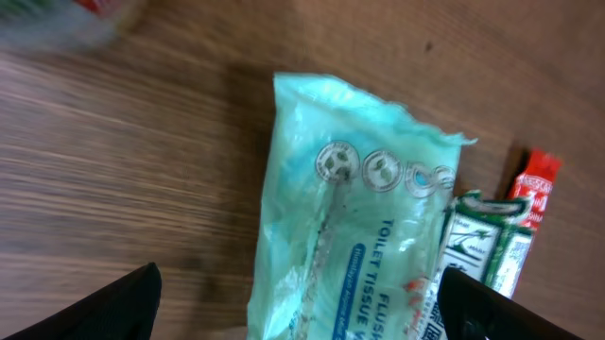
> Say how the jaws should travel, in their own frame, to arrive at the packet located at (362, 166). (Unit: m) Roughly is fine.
Move 0.02 meters right, 0.03 meters up and 0.02 meters forward.
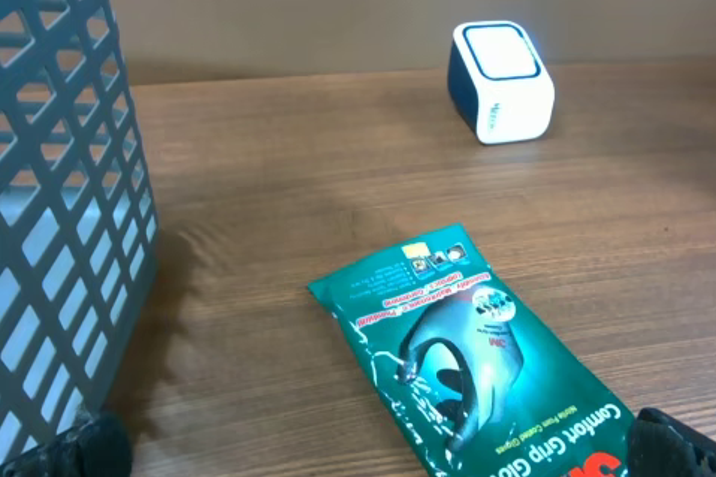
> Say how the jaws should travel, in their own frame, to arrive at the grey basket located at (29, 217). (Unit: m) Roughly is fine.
Move 0.14 meters left, 0.00 meters up and 0.11 meters forward.
